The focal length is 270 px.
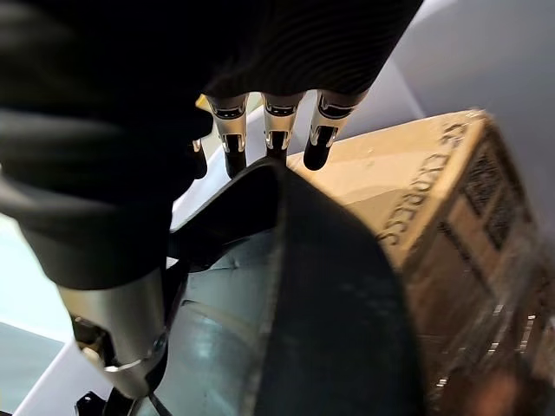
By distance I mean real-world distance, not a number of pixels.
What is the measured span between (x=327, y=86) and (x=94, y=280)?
0.089 m

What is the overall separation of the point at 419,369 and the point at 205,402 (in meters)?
0.107

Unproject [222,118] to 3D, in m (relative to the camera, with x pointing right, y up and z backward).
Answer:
(-0.020, 0.050, -0.133)

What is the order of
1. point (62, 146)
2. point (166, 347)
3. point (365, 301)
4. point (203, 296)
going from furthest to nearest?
point (203, 296), point (166, 347), point (365, 301), point (62, 146)

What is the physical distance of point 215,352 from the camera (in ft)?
0.466

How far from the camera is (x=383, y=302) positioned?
0.230 feet

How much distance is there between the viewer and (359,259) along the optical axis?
0.257 ft

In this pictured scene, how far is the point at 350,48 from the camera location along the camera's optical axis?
0.074m

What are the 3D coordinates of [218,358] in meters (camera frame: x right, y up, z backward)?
(-0.023, -0.069, -0.138)

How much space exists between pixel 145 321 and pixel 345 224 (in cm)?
6.4

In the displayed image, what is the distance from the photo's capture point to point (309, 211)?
8.2 centimetres

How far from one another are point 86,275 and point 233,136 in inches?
4.12

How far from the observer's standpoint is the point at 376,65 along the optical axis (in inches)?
3.31

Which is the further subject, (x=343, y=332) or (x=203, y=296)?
(x=203, y=296)

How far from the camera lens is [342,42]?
0.071m

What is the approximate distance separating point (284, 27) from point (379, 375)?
0.270ft

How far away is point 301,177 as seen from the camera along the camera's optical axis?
0.094 m

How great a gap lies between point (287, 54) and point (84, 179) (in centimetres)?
5.8

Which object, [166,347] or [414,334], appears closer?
[414,334]

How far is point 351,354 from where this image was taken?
0.061 m

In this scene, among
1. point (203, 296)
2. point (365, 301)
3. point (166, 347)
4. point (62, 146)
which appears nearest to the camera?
point (62, 146)

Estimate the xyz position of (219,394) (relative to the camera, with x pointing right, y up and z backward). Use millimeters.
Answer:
(-20, -79, -126)

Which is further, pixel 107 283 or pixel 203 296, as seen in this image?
pixel 203 296
